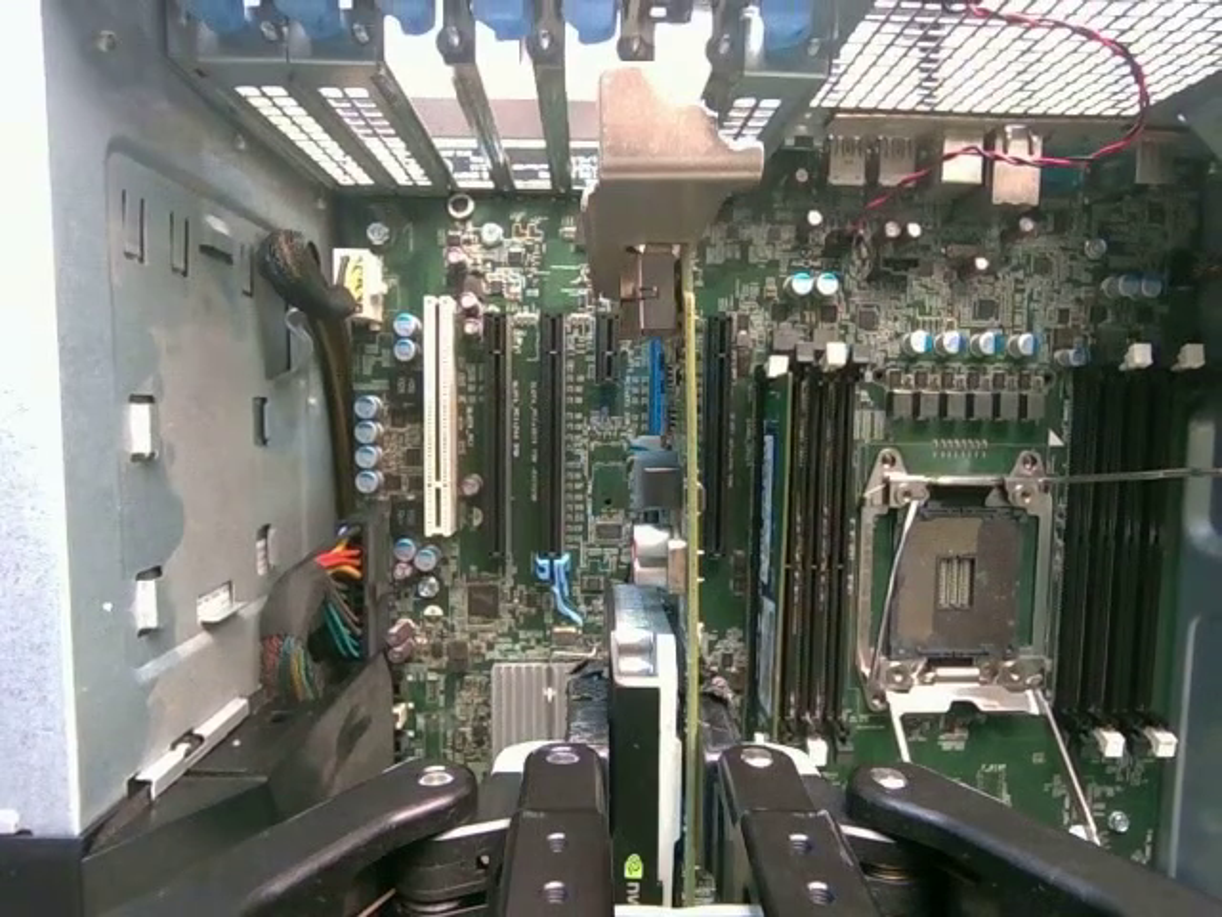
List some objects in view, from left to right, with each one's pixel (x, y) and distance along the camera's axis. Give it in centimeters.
colorful wire bundle: [287, 665], 21.4 cm
black cable bundle: [287, 260], 21.2 cm
colorful wire bundle: [344, 562], 25.0 cm
white PCI slot: [440, 314], 26.5 cm
black RAM slot: [497, 449], 27.3 cm
black RAM slot: [550, 327], 27.0 cm
black RAM slot: [606, 335], 27.1 cm
black RAM slot: [718, 337], 27.7 cm
green motherboard: [949, 337], 27.5 cm

